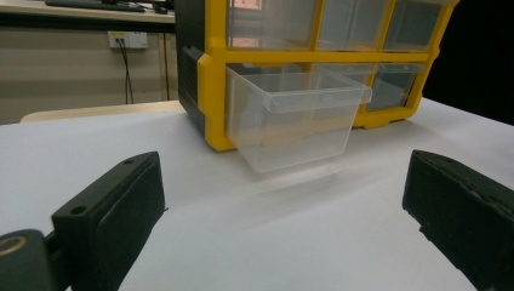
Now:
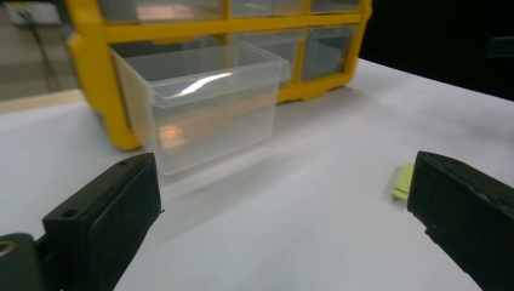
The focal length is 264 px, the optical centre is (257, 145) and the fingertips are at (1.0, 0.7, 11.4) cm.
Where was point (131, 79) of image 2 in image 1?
[240, 92]
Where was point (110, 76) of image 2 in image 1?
[222, 89]
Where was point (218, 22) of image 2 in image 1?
[306, 53]
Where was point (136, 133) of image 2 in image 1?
[230, 137]
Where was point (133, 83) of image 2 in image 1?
[240, 95]
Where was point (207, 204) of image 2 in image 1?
[288, 202]
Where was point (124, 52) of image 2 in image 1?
[238, 71]
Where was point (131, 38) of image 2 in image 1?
[242, 60]
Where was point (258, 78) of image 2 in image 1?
[345, 99]
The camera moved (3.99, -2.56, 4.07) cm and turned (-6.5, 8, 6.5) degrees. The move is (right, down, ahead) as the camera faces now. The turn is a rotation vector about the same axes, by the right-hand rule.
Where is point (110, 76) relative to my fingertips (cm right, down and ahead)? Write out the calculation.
In image 1: (222, 89)
Lens distortion: small
With the camera's turn undone = (222, 89) rotated by (6.5, -8, -6.5) degrees = (173, 61)
Disparity in x = 173 - 110 = 63 px
Pixels from centre = 173 - 257 = -84 px
Depth = (focal length · move right - pixels from centre · move ahead) / disparity = (264 · 3.99 - (-84) · 4.07) / 63 = (1053.36 - (-341.88)) / 63 = 1395.24 / 63 = 22.1 cm
Right of the camera = (x - centre x) · depth / focal length = (110 - 257) · 22.1 / 264 = -12.3 cm
Down from the camera = (y - centre y) · depth / focal length = (76 - 145) · 22.1 / 264 = -5.8 cm
From the fingertips = (right, down, depth) - fingertips = (-12.3, -5.8, 22.1) - (1.0, 0.7, 11.4) = (-13.3, -6.5, 10.7) cm
Would the fingertips close on that exact spot? no
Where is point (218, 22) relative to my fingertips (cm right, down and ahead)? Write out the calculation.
In image 1: (306, 53)
Lens distortion: small
With the camera's turn undone = (306, 53) rotated by (6.5, -8, -6.5) degrees = (257, 16)
Disparity in x = 257 - 218 = 39 px
Pixels from centre = 257 - 257 = 0 px
Depth = (focal length · move right - pixels from centre · move ahead) / disparity = (264 · 3.99 - 0 · 4.07) / 39 = (1053.36 - 0) / 39 = 1053.36 / 39 = 27.0 cm
Right of the camera ≈ -3.9 cm
Down from the camera ≈ -12.7 cm
From the fingertips = (right, down, depth) - fingertips = (-3.9, -12.7, 27.0) - (1.0, 0.7, 11.4) = (-4.9, -13.4, 15.6) cm
Would the fingertips close on that exact spot? no
